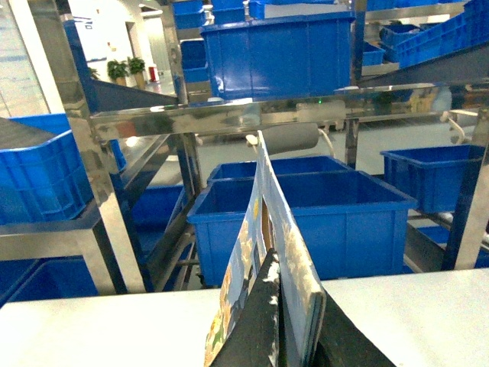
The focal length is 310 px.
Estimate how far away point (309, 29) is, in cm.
67.7
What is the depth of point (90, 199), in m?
0.687
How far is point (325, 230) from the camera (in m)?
0.641
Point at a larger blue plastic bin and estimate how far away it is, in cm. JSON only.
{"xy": [304, 63], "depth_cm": 70.3}
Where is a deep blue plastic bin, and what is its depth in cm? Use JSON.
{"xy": [429, 173], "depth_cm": 96.5}
